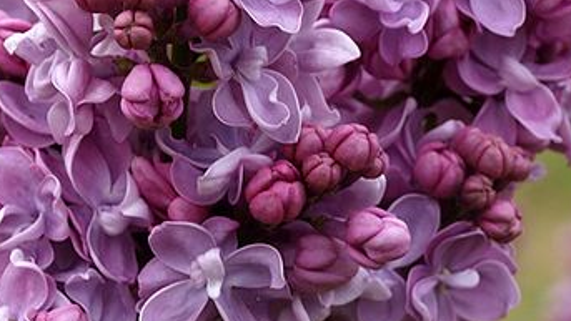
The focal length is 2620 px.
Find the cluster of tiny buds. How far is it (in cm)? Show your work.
Pixel: (476, 178)
Endpoints: (423, 143), (521, 218)
Span in pixels = √((521 − 423)² + (218 − 143)²) = 123 px
Physical span ≈ 1.8 cm
Distance = focal length × physical span / span in pixels = 2620 × 1.8 / 123 = 38.3 cm
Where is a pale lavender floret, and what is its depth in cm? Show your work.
Pixel: (205, 283)
Endpoints: (143, 271), (282, 288)
Span in pixels = √((282 − 143)² + (288 − 271)²) = 140 px
Physical span ≈ 2.0 cm
Distance = focal length × physical span / span in pixels = 2620 × 2.0 / 140 = 37.4 cm
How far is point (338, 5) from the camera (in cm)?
39.6
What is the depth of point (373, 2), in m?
0.388
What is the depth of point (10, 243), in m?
0.373
